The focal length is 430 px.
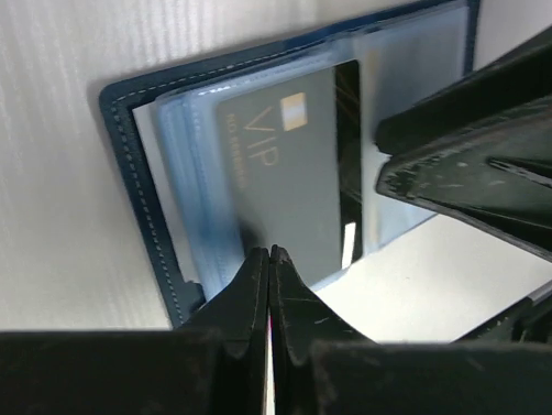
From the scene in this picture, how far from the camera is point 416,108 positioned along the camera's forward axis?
0.156 metres

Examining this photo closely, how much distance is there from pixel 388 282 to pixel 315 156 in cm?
10.8

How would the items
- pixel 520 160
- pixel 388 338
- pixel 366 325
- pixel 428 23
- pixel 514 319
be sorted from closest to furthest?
pixel 520 160 → pixel 428 23 → pixel 366 325 → pixel 388 338 → pixel 514 319

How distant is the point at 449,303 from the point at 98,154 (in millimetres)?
243

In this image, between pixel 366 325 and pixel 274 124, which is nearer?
pixel 274 124

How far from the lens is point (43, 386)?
0.031 metres

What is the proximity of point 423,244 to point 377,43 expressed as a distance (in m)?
0.124

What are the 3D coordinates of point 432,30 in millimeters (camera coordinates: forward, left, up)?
(164, -60, 68)

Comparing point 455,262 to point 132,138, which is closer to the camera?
point 132,138

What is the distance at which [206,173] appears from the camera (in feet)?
0.432

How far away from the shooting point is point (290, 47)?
0.444 ft

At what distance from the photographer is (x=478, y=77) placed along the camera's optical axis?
0.145 metres

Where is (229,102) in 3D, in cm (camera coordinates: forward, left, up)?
(12.6, 1.4, 3.1)

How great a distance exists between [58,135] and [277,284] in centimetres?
6.9

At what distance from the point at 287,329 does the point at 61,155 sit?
3.07 inches

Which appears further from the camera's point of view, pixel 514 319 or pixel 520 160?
pixel 514 319

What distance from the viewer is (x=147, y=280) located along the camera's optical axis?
5.71 inches

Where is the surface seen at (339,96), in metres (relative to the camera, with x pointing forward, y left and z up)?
(0.148, -0.022, 0.038)

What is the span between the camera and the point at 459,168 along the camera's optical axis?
0.443ft

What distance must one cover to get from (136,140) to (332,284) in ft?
0.393

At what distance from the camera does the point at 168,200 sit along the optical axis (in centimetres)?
13.2

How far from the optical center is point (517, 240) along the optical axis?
13.8cm

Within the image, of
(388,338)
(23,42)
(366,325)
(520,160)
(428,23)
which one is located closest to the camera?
(23,42)
